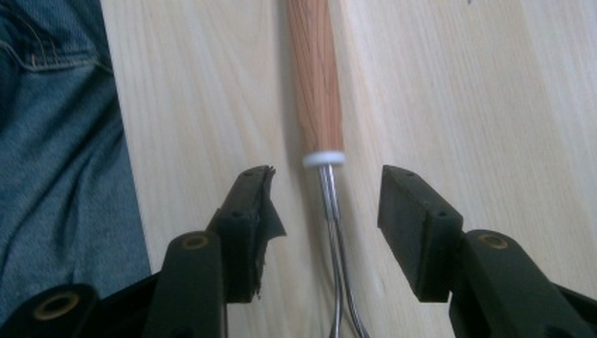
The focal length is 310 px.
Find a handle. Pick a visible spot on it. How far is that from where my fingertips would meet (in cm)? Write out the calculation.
Where the fingertips would meet: pixel (322, 186), depth ≈ 11.2 cm
Handle: pixel (316, 76), depth ≈ 12.8 cm
Forward = object depth − fingertip depth = 12.8 − 11.2 = 1.6 cm
Right of the fingertips ≈ -0.1 cm
Down from the fingertips ≈ -4.5 cm
Distance = √(forward² + right² + down²) = √(1.6² + (-0.1)² + (-4.5)²) = 4.8 cm
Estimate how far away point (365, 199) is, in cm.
13.7
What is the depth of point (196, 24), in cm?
14.1
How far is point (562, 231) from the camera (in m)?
0.136
